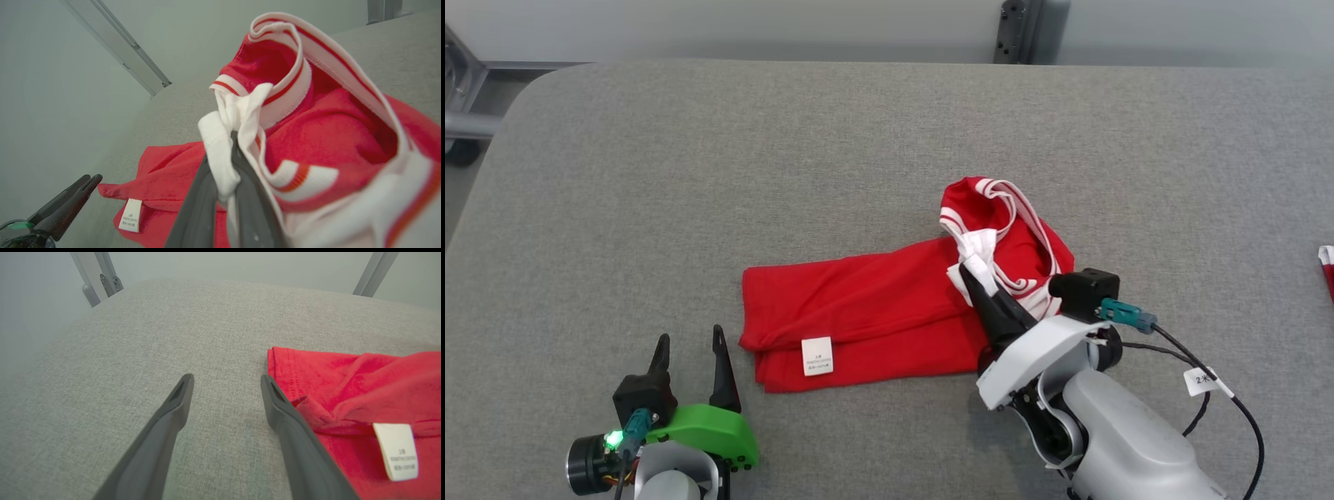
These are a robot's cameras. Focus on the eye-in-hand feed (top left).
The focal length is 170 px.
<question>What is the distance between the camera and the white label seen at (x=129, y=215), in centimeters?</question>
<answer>18.3 cm from the camera.</answer>
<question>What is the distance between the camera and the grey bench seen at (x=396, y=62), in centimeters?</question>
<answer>16.4 cm from the camera.</answer>
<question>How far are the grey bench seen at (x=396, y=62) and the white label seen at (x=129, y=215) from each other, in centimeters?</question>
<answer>The distance is about 32.5 cm.</answer>
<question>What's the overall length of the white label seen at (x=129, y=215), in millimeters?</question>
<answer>About 33 mm, I think.</answer>
